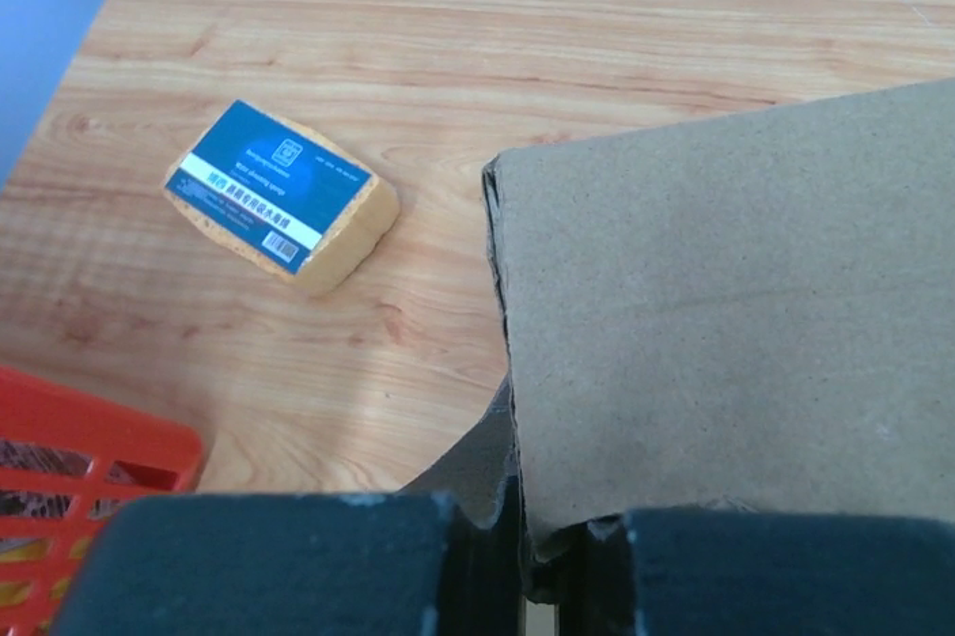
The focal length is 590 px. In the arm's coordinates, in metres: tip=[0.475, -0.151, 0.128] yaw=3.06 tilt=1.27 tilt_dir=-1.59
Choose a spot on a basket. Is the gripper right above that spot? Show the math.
Basket: pixel (68, 453)
Spot straight below the gripper: (591, 450)
Offset right in the image ≈ -0.186 m
Offset up in the image ≈ -0.010 m
Image right, in the arm's axes = (cos(yaw), sin(yaw)) = (cos(3.06), sin(3.06)) = (-0.997, 0.082)
Image up, in the arm's axes = (-sin(yaw), cos(yaw)) = (-0.082, -0.997)
Move = offset right × image right + offset up × image up = -0.186 × (-0.997, 0.082) + (-0.010) × (-0.082, -0.997) = (0.186, -0.005) m
Target = tip + move = (0.475, -0.151) + (0.186, -0.005) = (0.661, -0.156) m
Distance to move = √(0.186² + (-0.005)²) = 0.186 m
Lined up (within 0.02 m)? 0.186 ≥ 0.02, so no
